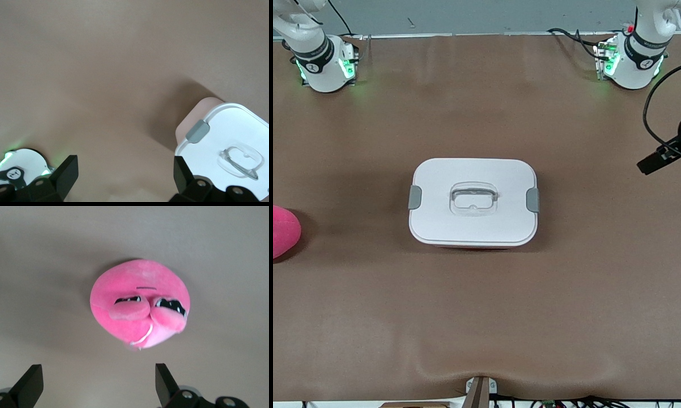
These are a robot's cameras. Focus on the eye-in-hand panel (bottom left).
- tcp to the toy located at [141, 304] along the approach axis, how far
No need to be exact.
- 0.11 m.
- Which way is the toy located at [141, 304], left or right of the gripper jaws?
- Right.
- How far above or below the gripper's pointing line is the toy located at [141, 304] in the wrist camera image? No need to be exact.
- 0.04 m up.
